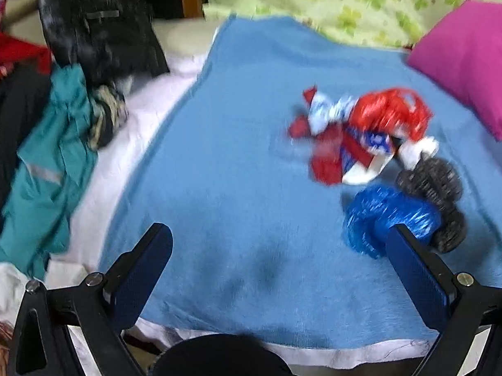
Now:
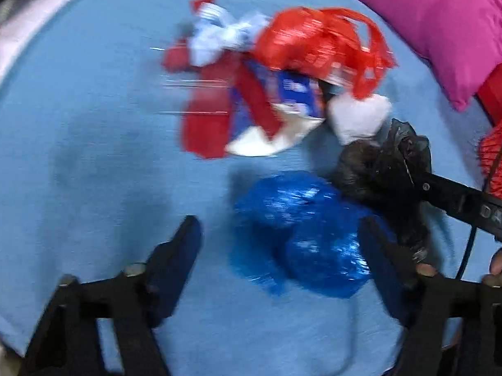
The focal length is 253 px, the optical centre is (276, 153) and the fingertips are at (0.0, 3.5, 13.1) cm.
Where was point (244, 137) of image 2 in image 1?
[351, 170]
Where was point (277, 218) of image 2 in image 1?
[369, 212]
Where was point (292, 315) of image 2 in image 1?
[384, 270]
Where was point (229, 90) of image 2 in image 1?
[338, 145]
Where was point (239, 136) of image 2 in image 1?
[348, 170]
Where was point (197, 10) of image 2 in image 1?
[310, 98]
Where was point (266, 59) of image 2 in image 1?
[357, 125]
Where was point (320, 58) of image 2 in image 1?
[388, 121]
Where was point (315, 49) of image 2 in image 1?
[384, 116]
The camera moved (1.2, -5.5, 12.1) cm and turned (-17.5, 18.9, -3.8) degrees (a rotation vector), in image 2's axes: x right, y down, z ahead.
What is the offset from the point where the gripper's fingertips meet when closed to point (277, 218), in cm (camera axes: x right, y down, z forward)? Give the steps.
Match in image 1: (369, 212)
Lens distortion: too large to triangulate
Depth by eye ≈ 13.8 cm
Right of the camera = (x - centre x) * depth / focal length = (277 - 276) * 13.8 / 253 = 0.1 cm
Down from the camera = (y - centre y) * depth / focal length = (218 - 153) * 13.8 / 253 = 3.5 cm
Offset = (right, down, depth) - fingertips = (0.1, 3.5, 13.8) - (0.0, 3.5, 13.1) = (0.1, 0.0, 0.7) cm
Would closing now pinch that exact spot? maybe
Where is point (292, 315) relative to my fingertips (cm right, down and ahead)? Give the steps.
Match in image 1: (384, 270)
Lens distortion: large, but it mostly cancels out here
Corrected for the turn = (384, 270) rotated by (17.5, -18.9, 3.8) degrees = (285, 183)
Disparity in y = 183 - 315 = -132 px
Pixels from centre = 183 - 153 = 30 px
Depth = (focal length * move down - pixels from centre * move ahead) / disparity = (253 * (-5.5) - 30 * 12.1) / (-132) = (-1391.5 - 363) / (-132) = -1754.5 / (-132) = 13.3 cm
Right of the camera ≈ 1.0 cm
Down from the camera ≈ 10.1 cm
Offset = (right, down, depth) - fingertips = (1.0, 10.1, 13.3) - (0.0, 3.5, 13.1) = (1.0, 6.6, 0.2) cm
Would closing now pinch that exact spot? no
